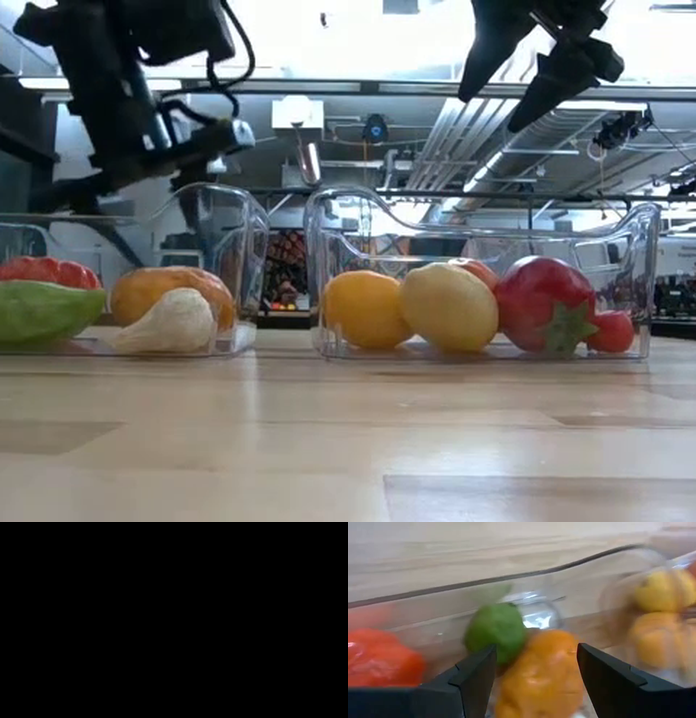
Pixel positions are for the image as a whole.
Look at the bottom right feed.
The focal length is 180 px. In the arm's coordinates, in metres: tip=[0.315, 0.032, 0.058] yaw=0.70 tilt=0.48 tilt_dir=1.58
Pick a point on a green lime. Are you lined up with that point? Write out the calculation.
Green lime: at (495, 631)
Going straight down, the gripper lands at: (528, 648)
Error right in the picture ~ -0.024 m
Error up in the picture ~ 0.012 m
Picture right, in the arm's axes = (cos(yaw), sin(yaw)) = (cos(0.70), sin(0.70)) = (0.765, 0.644)
Picture up, in the arm's axes = (-sin(yaw), cos(yaw)) = (-0.644, 0.765)
Move = error right * picture right + error up * picture up = -0.024 * (0.765, 0.644) + 0.012 * (-0.644, 0.765) = (-0.026, -0.006) m
Goal = tip + move = (0.315, 0.032) + (-0.026, -0.006) = (0.289, 0.026) m
Length of the move = sqrt((-0.026)**2 + (-0.006)**2) = 0.027 m
Lined up (within 0.02 m)? 0.027 >= 0.02, so no
